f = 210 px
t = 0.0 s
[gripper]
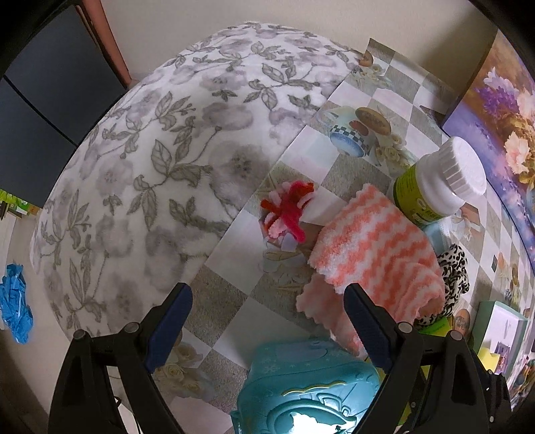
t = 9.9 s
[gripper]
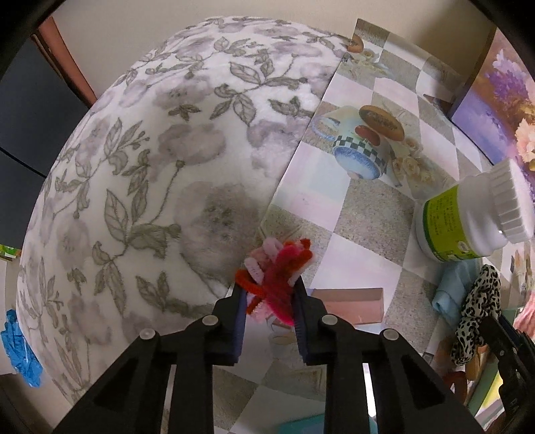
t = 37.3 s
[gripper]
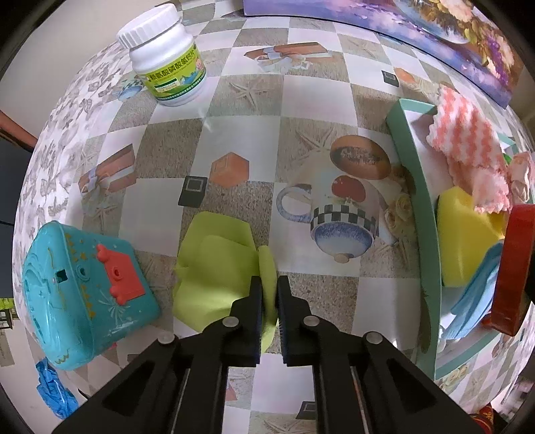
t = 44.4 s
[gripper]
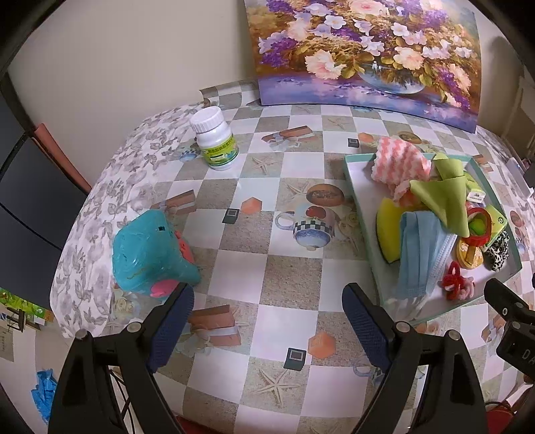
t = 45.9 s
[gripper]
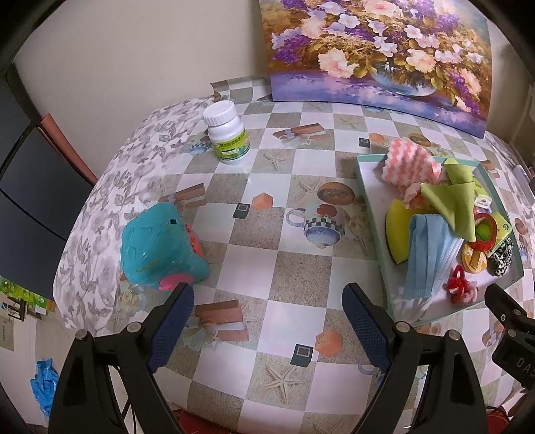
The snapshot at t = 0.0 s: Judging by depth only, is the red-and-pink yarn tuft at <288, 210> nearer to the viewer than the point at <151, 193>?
yes

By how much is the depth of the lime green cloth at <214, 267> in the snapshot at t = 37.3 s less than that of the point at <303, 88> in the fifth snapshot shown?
9.8 inches

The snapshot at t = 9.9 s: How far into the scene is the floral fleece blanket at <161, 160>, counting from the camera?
6.1 inches

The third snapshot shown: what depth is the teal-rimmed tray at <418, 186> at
4.6 inches

